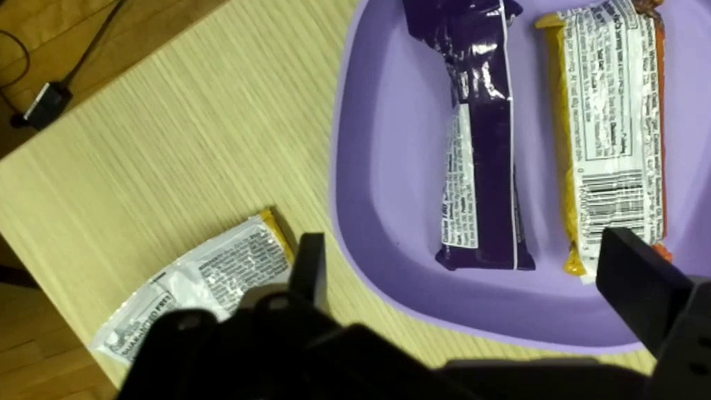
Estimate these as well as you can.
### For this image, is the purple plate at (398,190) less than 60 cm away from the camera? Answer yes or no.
Yes.

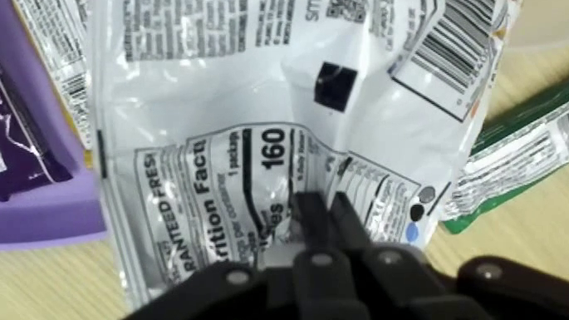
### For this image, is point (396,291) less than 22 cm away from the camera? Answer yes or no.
Yes.

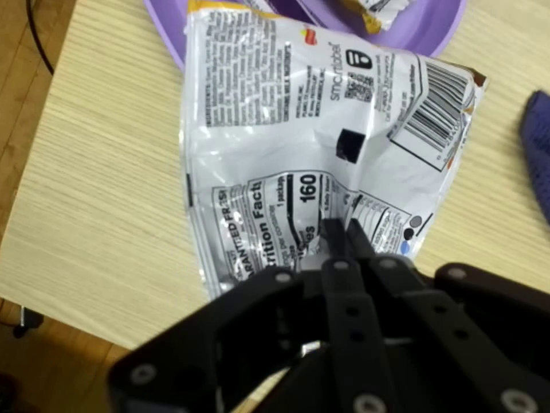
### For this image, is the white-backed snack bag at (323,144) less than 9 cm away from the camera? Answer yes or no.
No.

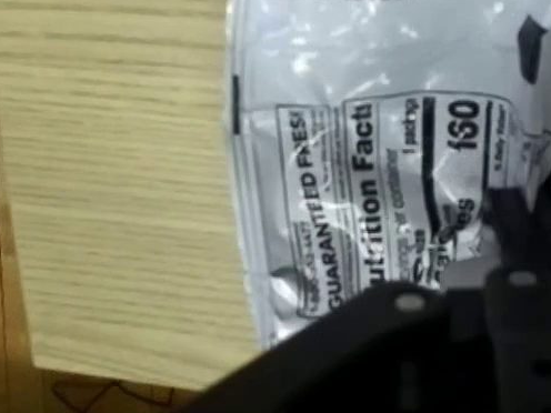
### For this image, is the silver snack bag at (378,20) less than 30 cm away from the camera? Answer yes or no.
Yes.

